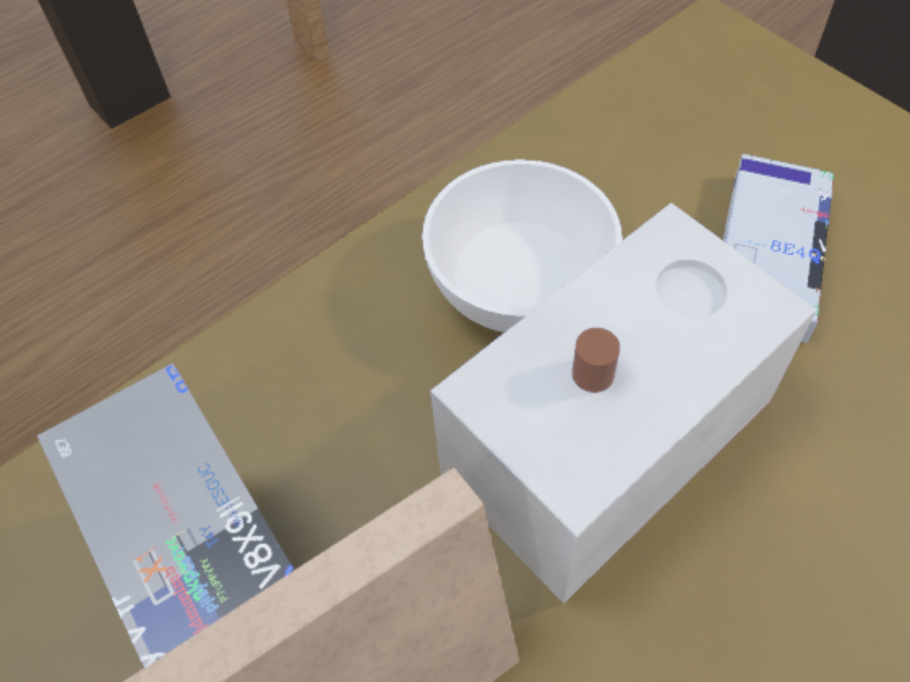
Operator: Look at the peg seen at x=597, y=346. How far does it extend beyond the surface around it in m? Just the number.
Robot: 0.020
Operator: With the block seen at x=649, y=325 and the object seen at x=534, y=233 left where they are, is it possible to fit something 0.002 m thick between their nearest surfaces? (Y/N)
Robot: Y
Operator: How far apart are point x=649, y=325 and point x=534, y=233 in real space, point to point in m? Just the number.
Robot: 0.127
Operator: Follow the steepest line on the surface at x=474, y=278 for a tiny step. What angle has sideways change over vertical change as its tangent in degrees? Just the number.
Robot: 90
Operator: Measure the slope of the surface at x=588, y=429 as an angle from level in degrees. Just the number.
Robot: 0
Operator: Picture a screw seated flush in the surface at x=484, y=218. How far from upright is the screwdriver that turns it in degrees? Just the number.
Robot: 58
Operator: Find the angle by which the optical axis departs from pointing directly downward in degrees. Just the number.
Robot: 32
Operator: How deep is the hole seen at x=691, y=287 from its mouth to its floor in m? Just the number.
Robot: 0.005
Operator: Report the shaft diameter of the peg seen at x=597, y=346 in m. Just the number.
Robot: 0.016
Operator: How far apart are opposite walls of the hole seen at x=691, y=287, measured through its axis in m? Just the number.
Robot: 0.029
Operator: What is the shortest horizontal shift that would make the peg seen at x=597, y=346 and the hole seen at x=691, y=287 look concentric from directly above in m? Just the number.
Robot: 0.058
